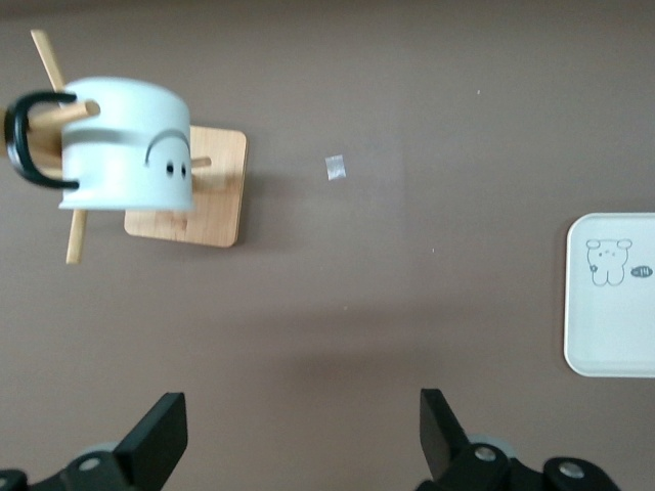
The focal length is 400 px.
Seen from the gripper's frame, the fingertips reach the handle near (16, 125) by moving 17.3cm left, 12.9cm up and 7.6cm forward.
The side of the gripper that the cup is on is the left.
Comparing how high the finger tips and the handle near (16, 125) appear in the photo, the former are lower.
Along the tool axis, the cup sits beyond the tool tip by 11.9cm.
